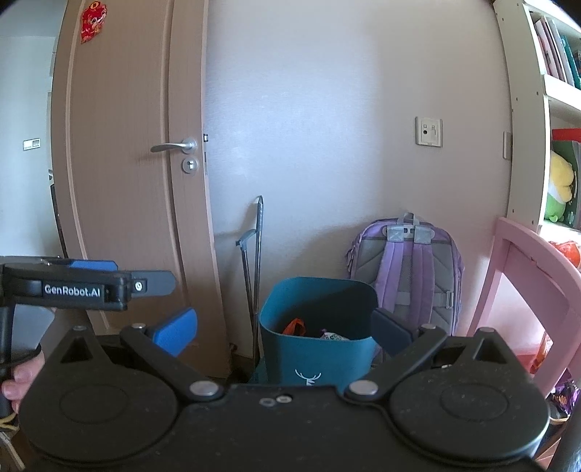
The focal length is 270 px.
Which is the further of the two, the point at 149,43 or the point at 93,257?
the point at 93,257

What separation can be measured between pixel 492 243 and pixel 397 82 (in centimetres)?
56.8

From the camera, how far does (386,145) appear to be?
69.6 cm

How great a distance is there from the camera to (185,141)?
0.742m

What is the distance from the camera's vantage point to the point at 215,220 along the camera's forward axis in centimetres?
95.0

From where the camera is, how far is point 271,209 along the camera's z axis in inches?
34.34

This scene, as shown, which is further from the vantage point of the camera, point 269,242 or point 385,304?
point 269,242

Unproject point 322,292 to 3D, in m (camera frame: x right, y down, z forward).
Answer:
(0.081, 0.102, 0.619)

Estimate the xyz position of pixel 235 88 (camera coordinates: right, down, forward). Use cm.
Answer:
(-17.2, -52.7, 76.1)

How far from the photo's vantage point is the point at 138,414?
0.139 feet

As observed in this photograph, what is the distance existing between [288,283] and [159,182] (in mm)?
556

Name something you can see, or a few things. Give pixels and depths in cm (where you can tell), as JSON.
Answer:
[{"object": "wrapper", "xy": [332, 337]}, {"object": "orange scrap", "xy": [295, 326], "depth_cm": 62.1}]

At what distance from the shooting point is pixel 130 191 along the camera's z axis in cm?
82.2

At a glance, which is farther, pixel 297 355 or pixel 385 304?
pixel 385 304

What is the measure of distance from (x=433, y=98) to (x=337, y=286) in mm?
601

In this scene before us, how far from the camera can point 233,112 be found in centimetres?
79.2

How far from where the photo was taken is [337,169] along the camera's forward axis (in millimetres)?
765

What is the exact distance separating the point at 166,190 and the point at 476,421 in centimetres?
92.1
